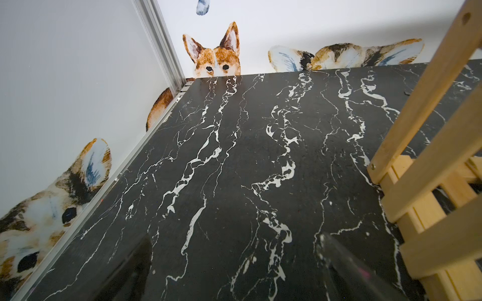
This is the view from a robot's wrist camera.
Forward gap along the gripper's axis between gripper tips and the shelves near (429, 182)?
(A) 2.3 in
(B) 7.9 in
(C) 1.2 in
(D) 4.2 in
(C) 1.2 in

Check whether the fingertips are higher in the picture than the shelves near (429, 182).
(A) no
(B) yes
(A) no

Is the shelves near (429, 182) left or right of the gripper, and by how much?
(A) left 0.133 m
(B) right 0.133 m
(B) right 0.133 m

